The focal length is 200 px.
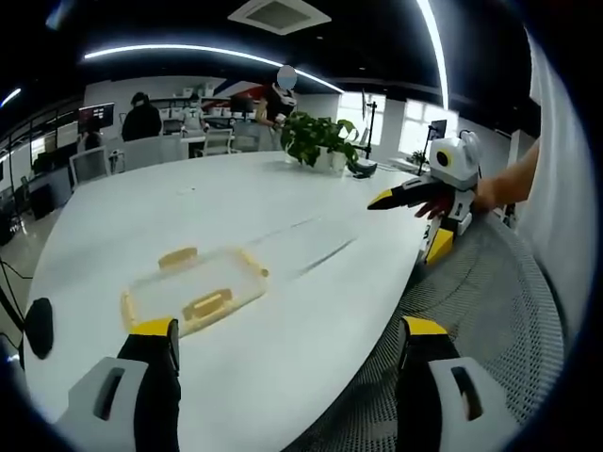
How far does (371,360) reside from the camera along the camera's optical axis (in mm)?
170

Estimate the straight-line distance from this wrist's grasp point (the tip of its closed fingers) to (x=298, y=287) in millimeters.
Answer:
140

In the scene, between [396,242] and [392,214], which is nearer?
[396,242]

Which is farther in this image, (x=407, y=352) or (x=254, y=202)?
(x=254, y=202)

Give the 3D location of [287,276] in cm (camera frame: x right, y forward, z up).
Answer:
(-1.4, 27.8, -6.8)

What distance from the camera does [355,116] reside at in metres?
4.957

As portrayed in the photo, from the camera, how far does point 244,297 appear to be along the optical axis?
0.229 m

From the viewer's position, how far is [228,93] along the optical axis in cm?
432.6

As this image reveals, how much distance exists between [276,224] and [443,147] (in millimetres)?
339

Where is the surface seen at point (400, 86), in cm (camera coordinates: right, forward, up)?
(278.5, 382.4, 383.8)

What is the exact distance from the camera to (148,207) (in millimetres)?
408

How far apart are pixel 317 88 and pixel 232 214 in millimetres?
6525

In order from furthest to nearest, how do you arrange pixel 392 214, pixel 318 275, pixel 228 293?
pixel 392 214 > pixel 318 275 > pixel 228 293

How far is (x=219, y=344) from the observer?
6.60 inches

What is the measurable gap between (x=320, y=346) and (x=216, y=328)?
11.4 cm

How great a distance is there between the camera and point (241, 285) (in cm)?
24.6

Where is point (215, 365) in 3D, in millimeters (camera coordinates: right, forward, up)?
(-78, 145, -131)

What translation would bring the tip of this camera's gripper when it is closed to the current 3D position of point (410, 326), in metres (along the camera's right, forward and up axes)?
(0.066, -0.035, -0.005)

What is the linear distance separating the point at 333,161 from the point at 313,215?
50.9 centimetres

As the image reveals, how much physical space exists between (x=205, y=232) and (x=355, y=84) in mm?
6295

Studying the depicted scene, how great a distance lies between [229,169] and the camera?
31.59 inches

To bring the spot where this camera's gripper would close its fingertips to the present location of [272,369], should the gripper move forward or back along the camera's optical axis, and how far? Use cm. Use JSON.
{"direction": "forward", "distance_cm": 2.9}

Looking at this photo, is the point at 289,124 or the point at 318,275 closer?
the point at 318,275

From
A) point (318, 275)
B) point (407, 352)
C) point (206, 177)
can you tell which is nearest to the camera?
point (407, 352)

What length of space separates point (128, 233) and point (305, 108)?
6.837 m

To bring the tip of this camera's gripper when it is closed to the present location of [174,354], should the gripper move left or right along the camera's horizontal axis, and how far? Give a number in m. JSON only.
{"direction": "left", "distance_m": 0.054}

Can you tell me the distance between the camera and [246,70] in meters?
3.995
